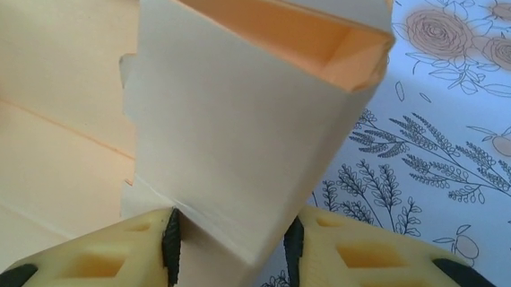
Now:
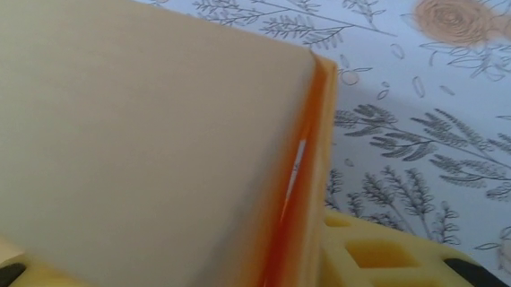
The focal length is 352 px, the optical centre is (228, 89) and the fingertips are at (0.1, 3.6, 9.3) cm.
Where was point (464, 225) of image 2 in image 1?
[426, 220]
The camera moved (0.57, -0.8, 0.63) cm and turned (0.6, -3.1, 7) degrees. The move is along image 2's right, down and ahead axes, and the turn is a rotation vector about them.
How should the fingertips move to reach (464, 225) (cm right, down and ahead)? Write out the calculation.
Same point in image 1: (426, 220)
Lens distortion: small
Corrected for the turn = (426, 220) rotated by (-0.6, 3.1, -7) degrees = (468, 201)
Shift in y = 201 - 225 = -24 px
Pixels from centre = 201 - 89 = 112 px
Depth = (focal length * move down - pixels from centre * move ahead) / shift = (352 * (-0.8) - 112 * 0.63) / (-24) = (-281.6 - 70.56) / (-24) = -352.16 / (-24) = 14.7 cm
Right of the camera ≈ 10.0 cm
Down from the camera ≈ 5.8 cm
From the fingertips = (right, down, depth) - fingertips = (10.0, 5.8, 14.7) - (0.1, 3.6, 9.3) = (9.9, 2.2, 5.4) cm
Between the fingers? no
